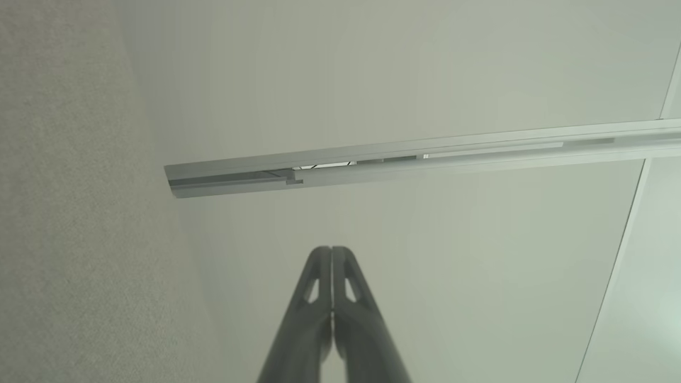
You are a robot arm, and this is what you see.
Operator: distance camera the spot at pixel (643, 69)
(in millimetres)
Robot: 701 mm
Operator: What depth does the camera see the spot at pixel (279, 37) at, in millimetres?
Robot: 614 mm
Operator: is the spot at pixel (83, 132) closer than 300 mm to the camera
Robot: yes
Operator: So is the spot at pixel (632, 165) further from the camera than 2000 mm, would you say?
Robot: no
Operator: Find the distance between the spot at pixel (482, 369) and the camera. (in millimetres)
Robot: 953 mm
